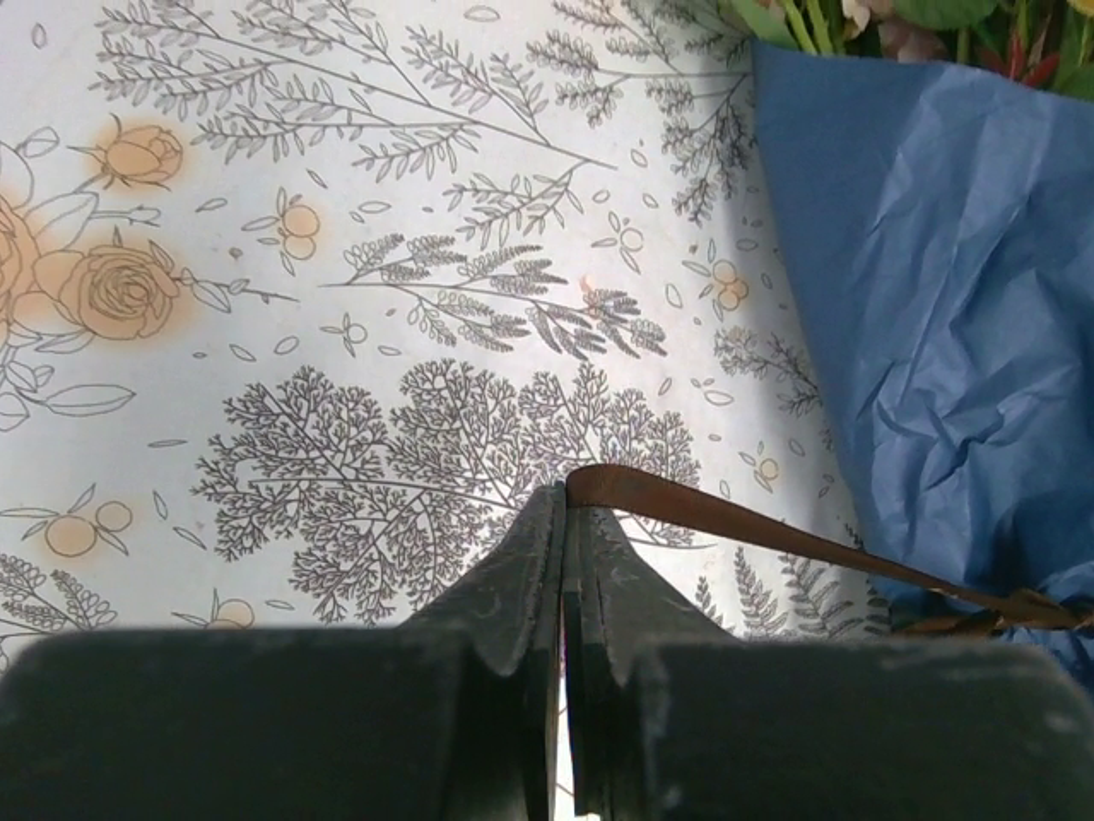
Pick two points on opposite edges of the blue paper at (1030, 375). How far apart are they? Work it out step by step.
Real size ~ 14.6 cm
Edge pixels: (1030, 89), (1030, 587)
Apparent size = 587 - 89 = 498 px
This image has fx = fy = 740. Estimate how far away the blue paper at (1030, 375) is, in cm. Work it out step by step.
Distance from the camera = focal length * real size / apparent size = 740 * 14.6 / 498 = 21.7 cm
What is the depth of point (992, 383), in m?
0.22
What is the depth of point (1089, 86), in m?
0.20
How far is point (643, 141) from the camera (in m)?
0.26
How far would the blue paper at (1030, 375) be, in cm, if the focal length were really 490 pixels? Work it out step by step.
Distance from the camera = focal length * real size / apparent size = 490 * 14.6 / 498 = 14.4 cm
